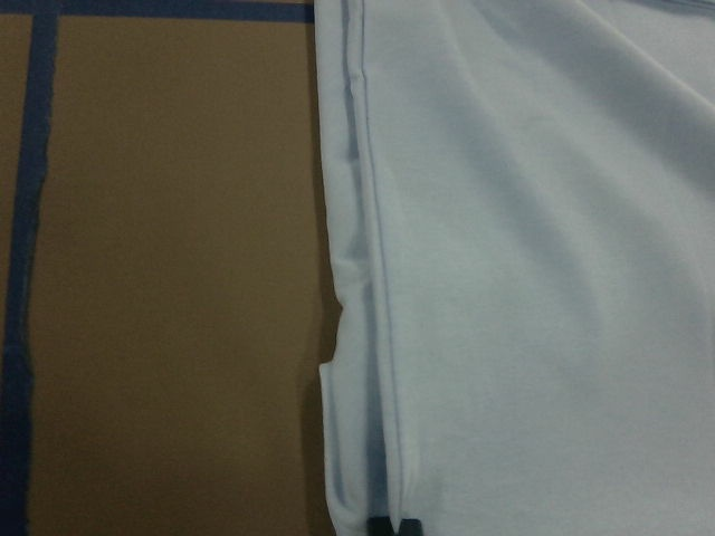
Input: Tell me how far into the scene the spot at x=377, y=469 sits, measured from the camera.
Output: I'd estimate 0.171 m.
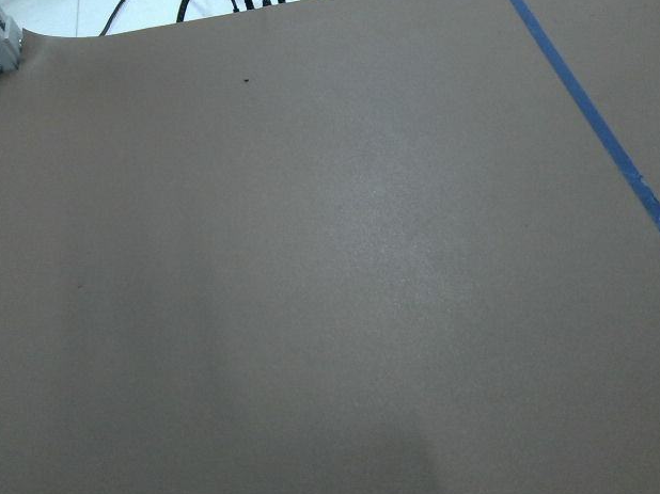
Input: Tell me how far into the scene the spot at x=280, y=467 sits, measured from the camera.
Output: I'd estimate 0.222 m.
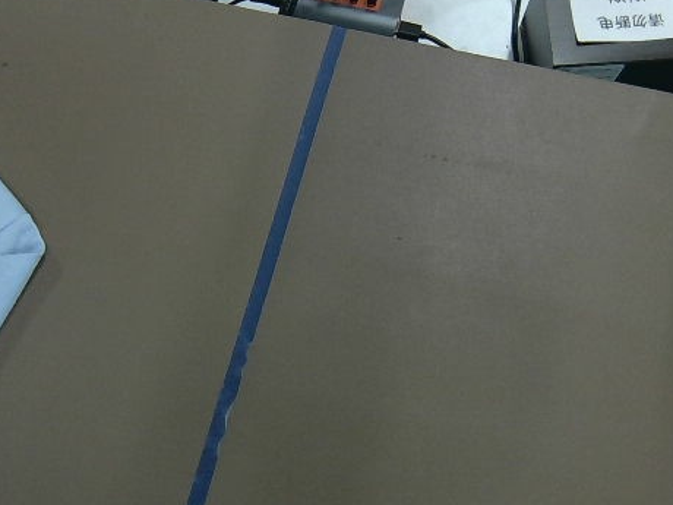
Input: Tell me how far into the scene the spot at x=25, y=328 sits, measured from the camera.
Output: I'd estimate 0.419 m.
